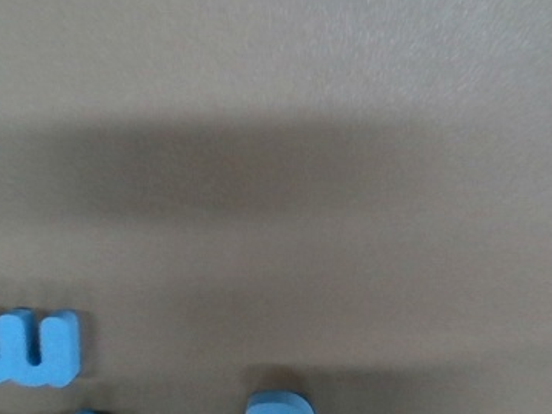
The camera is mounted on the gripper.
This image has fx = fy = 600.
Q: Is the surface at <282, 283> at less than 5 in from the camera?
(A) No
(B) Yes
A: (A)
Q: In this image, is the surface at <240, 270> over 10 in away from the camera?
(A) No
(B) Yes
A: (A)
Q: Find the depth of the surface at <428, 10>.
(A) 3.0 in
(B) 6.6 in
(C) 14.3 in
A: (B)
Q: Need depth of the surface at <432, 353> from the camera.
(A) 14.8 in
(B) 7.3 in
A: (B)
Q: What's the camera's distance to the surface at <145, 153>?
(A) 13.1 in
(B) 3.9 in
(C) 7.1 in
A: (C)
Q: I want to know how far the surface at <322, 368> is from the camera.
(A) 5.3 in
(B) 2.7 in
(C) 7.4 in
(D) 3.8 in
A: (C)
